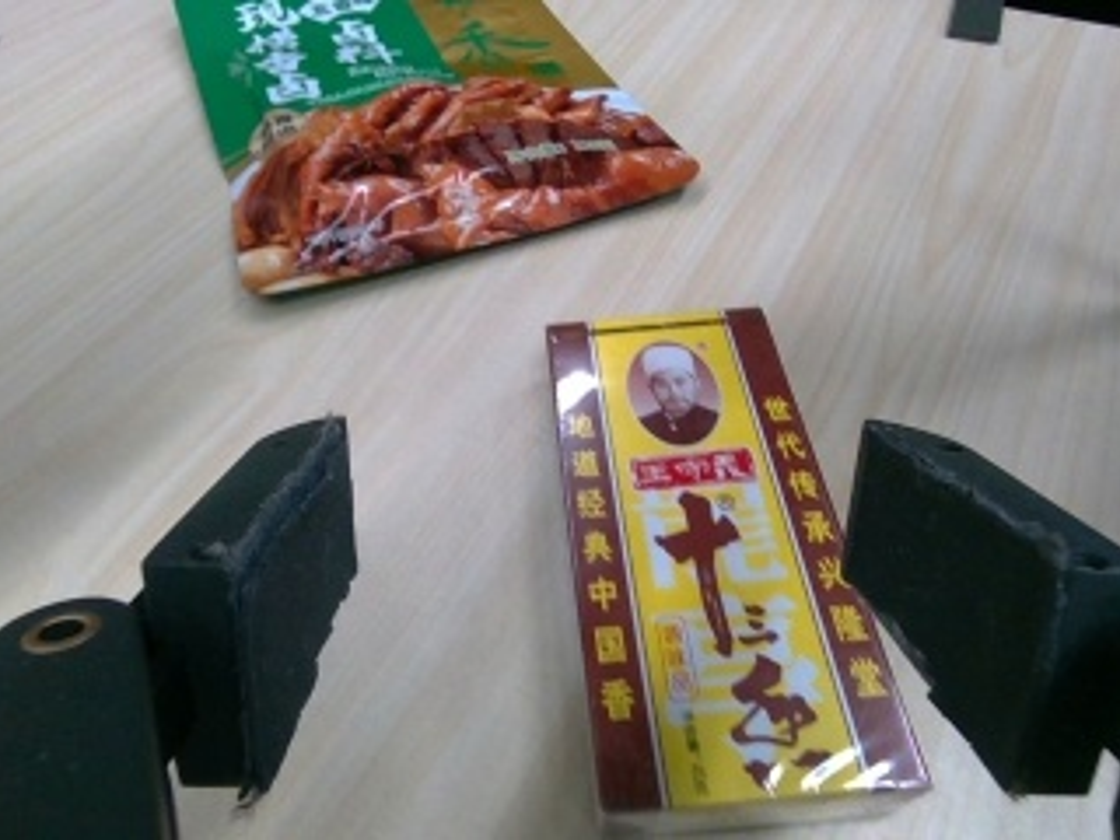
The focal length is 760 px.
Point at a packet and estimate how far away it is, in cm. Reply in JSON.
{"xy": [428, 134], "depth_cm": 28.1}
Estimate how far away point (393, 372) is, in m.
0.23
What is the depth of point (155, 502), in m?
0.20
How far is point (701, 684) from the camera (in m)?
0.14
